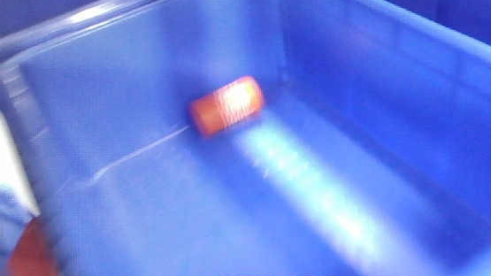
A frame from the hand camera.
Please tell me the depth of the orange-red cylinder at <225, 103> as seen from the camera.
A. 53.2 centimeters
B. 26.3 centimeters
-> A. 53.2 centimeters
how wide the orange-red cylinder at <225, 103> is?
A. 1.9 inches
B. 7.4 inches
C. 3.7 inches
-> A. 1.9 inches
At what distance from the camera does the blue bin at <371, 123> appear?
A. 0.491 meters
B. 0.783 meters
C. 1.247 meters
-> A. 0.491 meters
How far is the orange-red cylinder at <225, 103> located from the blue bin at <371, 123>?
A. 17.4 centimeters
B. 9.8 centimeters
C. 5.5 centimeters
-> A. 17.4 centimeters
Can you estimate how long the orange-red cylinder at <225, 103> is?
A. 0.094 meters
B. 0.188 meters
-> A. 0.094 meters
